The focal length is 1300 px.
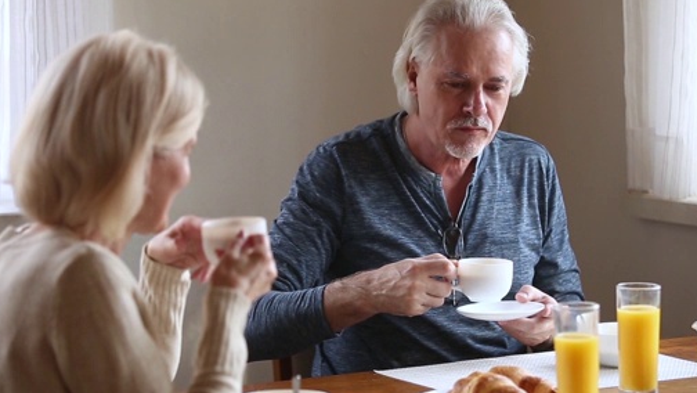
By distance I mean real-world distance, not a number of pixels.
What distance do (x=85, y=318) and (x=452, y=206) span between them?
141cm

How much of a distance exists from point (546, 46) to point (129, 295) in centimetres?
246

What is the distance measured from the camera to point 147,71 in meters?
1.57

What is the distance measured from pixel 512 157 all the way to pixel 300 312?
0.67 m

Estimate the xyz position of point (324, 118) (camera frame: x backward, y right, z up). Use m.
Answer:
(-3.68, -0.07, 0.22)

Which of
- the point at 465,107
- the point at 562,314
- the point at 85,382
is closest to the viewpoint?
the point at 85,382

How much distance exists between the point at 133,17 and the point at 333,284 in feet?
3.89

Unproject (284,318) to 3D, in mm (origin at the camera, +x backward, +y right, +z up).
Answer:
(-2539, -126, -240)

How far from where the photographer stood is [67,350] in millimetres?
1487

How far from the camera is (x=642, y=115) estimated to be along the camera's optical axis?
3.31m

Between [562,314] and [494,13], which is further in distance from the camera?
[494,13]

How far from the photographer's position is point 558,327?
186 cm

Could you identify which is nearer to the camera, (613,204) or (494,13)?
(494,13)

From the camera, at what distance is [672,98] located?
10.5ft

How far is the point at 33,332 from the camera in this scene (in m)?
1.51

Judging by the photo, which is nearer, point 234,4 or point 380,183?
point 380,183

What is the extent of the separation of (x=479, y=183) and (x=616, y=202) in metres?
0.85

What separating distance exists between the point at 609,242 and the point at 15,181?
2.27m

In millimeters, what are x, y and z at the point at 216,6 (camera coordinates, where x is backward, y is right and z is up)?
(-3469, -353, 509)

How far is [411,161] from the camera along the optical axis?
278 centimetres

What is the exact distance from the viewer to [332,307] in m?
2.50

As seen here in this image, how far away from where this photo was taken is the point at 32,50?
310cm

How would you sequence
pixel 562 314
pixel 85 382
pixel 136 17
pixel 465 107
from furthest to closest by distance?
pixel 136 17
pixel 465 107
pixel 562 314
pixel 85 382
